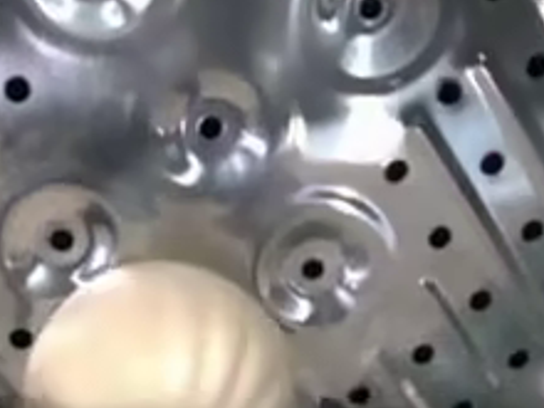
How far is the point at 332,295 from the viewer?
0.241 m

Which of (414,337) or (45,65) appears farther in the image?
(414,337)

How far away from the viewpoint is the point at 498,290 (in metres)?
0.252

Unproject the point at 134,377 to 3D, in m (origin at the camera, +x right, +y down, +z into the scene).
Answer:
(-0.039, 0.048, 0.221)

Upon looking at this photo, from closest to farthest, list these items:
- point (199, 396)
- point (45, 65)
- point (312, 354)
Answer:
point (45, 65) < point (199, 396) < point (312, 354)

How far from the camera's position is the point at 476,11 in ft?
0.733

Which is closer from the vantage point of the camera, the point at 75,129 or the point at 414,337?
the point at 75,129

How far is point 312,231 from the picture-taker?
234 millimetres

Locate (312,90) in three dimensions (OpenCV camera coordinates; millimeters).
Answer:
(10, -30, 221)

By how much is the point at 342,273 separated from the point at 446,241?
0.103 feet

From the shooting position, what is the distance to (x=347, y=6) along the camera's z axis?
0.216 m

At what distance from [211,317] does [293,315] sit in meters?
0.025

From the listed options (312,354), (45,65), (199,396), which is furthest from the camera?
(312,354)

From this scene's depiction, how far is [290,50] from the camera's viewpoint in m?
0.216

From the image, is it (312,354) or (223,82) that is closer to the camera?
(223,82)

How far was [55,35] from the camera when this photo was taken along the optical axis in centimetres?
20.2

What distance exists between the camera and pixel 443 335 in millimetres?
253

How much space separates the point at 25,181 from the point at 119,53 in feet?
0.141

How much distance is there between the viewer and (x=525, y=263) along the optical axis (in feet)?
0.824

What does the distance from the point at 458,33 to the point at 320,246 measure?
0.221 ft

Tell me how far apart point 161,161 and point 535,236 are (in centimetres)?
11.1

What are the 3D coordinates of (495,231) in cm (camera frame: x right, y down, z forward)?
(6.2, 0.8, 24.6)

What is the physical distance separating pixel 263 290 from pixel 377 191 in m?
0.042
